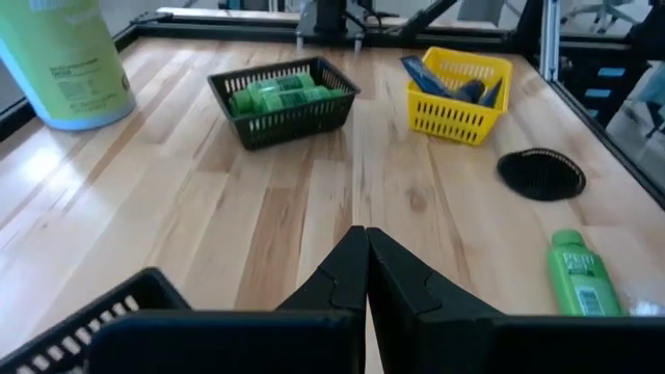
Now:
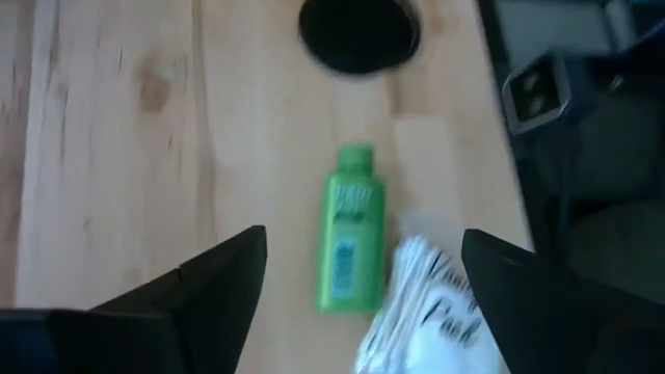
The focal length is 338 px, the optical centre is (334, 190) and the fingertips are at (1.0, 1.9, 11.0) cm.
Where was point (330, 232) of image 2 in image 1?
[568, 282]
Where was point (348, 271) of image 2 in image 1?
[596, 308]
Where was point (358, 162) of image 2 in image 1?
[573, 241]
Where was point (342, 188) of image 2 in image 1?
[568, 254]
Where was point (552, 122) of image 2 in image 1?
out of view
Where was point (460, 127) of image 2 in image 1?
[644, 233]
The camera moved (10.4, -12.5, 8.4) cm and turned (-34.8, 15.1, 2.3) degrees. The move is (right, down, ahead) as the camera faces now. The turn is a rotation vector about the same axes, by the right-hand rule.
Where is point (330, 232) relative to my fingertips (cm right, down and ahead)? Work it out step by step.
Match in image 1: (568, 282)
Lens distortion: small
With the camera's turn undone = (568, 282) rotated by (34.8, -15.1, -2.3) degrees = (457, 63)
Parallax in y = 63 - 232 = -169 px
Pixels from centre = 63 - 190 = -127 px
Depth = (focal length * move down - pixels from centre * move ahead) / parallax = (338 * (-12.5) - (-127) * 8.4) / (-169) = (-4225 - (-1066.8)) / (-169) = -3158.2 / (-169) = 18.7 cm
Right of the camera = (x - centre x) * depth / focal length = (330 - 334) * 18.7 / 338 = -0.2 cm
Down from the camera = (y - centre y) * depth / focal length = (232 - 190) * 18.7 / 338 = 2.3 cm
Offset = (right, down, depth) - fingertips = (-0.2, 2.3, 18.7) - (1.0, 1.9, 11.0) = (-1.2, 0.4, 7.7) cm
If I closed now, would that point be between the fingertips? no
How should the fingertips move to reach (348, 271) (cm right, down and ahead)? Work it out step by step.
Match in image 1: (596, 308)
Lens distortion: small
With the camera's turn undone = (596, 308) rotated by (34.8, -15.1, -2.3) degrees = (472, 86)
Parallax in y = 86 - 271 = -185 px
Pixels from centre = 86 - 190 = -104 px
Depth = (focal length * move down - pixels from centre * move ahead) / parallax = (338 * (-12.5) - (-104) * 8.4) / (-185) = (-4225 - (-873.6)) / (-185) = -3351.4 / (-185) = 18.1 cm
Right of the camera = (x - centre x) * depth / focal length = (348 - 334) * 18.1 / 338 = 0.7 cm
Down from the camera = (y - centre y) * depth / focal length = (271 - 190) * 18.1 / 338 = 4.3 cm
Offset = (right, down, depth) - fingertips = (0.7, 4.3, 18.1) - (1.0, 1.9, 11.0) = (-0.3, 2.4, 7.1) cm
If I closed now, would that point be between the fingertips? no
